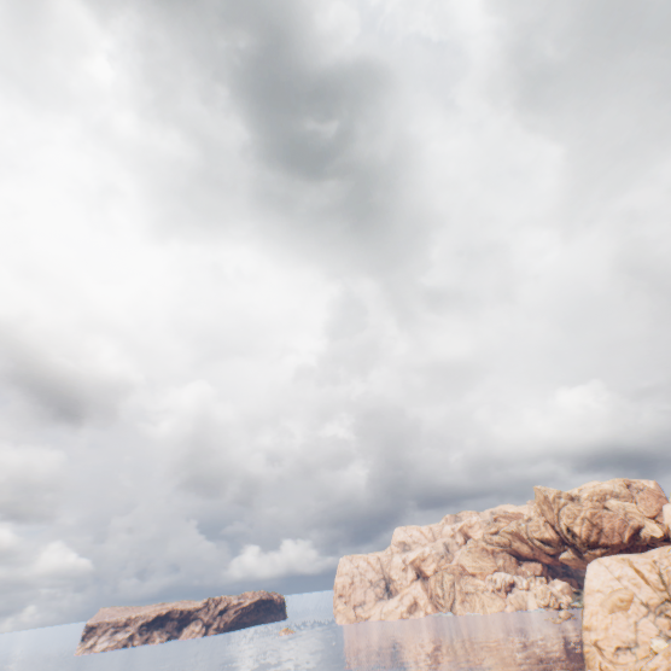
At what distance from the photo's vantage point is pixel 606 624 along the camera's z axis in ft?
241

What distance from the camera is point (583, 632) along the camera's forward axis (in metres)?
74.8

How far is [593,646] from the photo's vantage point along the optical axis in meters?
71.9

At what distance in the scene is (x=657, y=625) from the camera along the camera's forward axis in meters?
68.1

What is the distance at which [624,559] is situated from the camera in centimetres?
7782

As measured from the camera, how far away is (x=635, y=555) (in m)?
76.3
